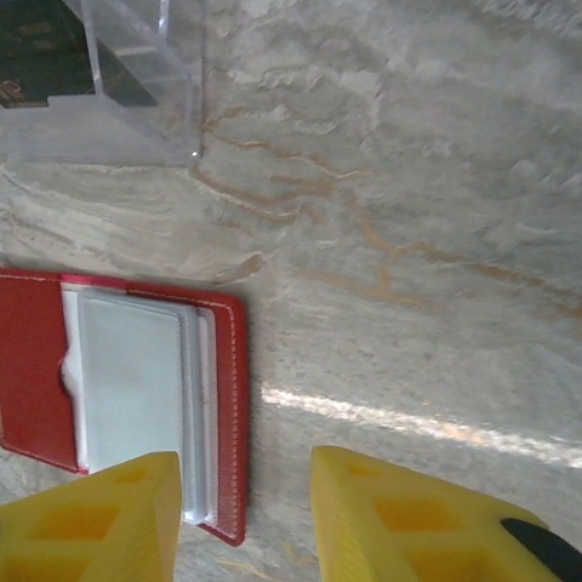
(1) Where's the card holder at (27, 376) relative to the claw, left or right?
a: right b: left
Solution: b
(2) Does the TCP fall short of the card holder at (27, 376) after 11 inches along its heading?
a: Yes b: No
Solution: b
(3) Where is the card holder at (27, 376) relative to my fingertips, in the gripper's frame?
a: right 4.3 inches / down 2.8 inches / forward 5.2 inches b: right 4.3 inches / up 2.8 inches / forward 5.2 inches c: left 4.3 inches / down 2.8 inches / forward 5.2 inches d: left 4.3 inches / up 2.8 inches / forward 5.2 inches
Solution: c
